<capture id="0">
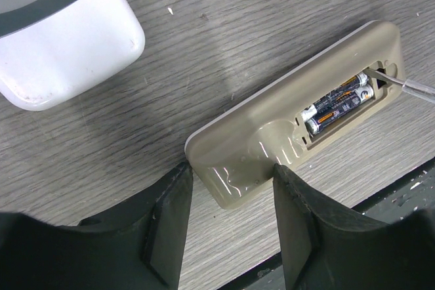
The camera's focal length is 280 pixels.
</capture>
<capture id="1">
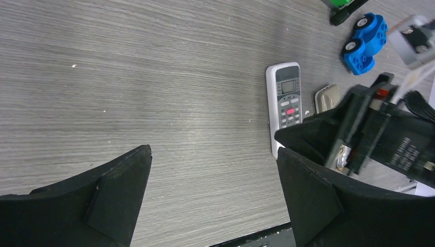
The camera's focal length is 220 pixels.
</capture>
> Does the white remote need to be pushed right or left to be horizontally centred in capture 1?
Left.
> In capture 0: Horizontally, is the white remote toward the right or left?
Left.
